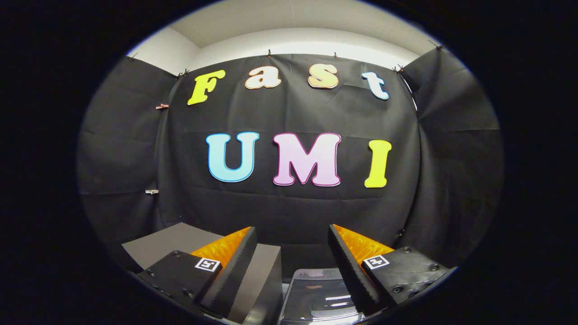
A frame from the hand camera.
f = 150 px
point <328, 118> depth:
733 mm
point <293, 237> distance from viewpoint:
774 mm
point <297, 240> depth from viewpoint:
773 mm
